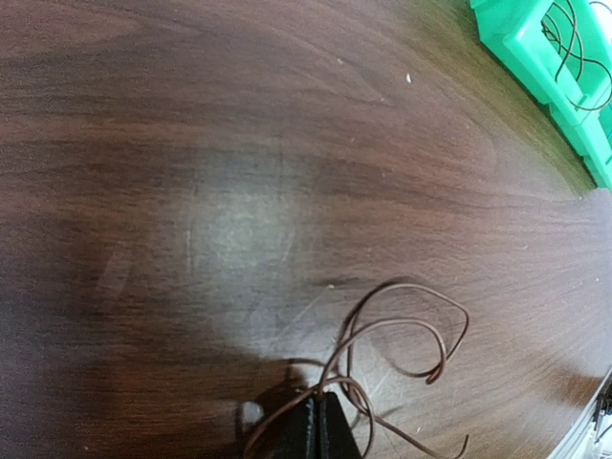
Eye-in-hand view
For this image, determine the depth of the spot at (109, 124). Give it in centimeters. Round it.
7 cm.
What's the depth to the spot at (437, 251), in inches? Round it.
5 in.
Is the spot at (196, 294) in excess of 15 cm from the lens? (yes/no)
No.
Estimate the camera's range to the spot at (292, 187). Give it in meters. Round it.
0.10 m.
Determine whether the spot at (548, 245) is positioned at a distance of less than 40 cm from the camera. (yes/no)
Yes.
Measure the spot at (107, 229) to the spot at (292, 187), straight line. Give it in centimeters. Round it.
6 cm.
